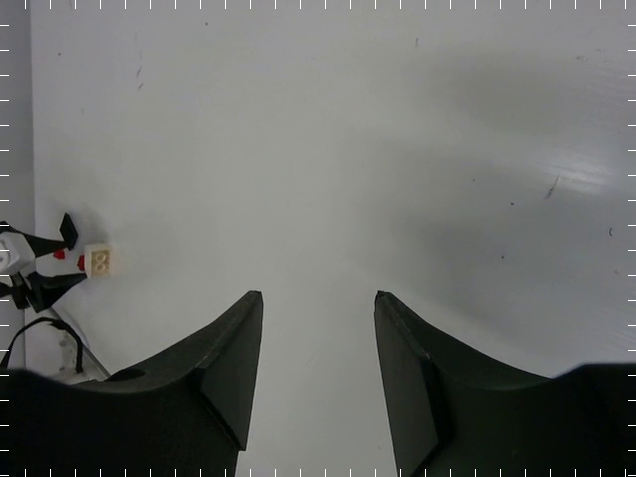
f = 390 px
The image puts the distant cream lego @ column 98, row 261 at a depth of five hundred seventy-two millimetres.
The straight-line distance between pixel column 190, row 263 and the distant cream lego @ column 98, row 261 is two hundred four millimetres.
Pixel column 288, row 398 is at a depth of three hundred ninety-three millimetres.
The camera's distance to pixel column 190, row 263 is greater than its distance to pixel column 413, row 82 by one hundred ninety-one millimetres.
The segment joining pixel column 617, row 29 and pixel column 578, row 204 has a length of ninety-two millimetres.
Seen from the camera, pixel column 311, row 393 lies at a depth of three hundred seventy-two millimetres.
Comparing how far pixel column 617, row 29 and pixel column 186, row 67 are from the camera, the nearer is pixel column 617, row 29.
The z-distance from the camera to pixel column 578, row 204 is two hundred twenty-four millimetres.
